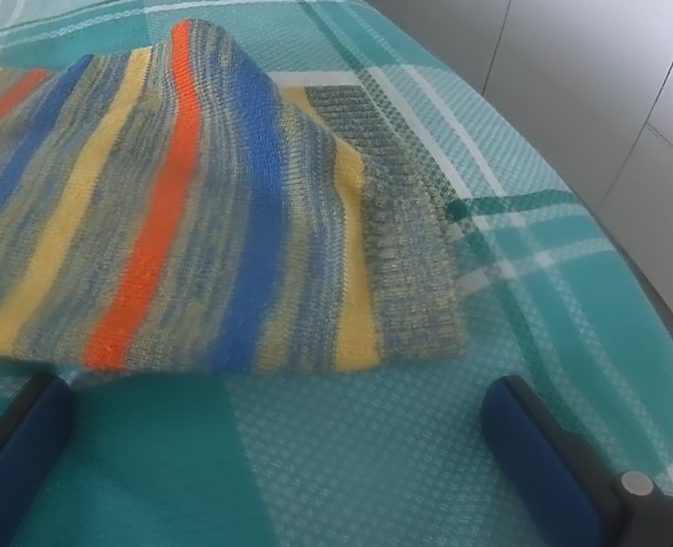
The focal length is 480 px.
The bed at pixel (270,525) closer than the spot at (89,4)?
yes
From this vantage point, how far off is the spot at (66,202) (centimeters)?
11cm
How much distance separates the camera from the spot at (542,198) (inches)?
6in
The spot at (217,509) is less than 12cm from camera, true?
yes
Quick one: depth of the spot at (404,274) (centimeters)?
11cm
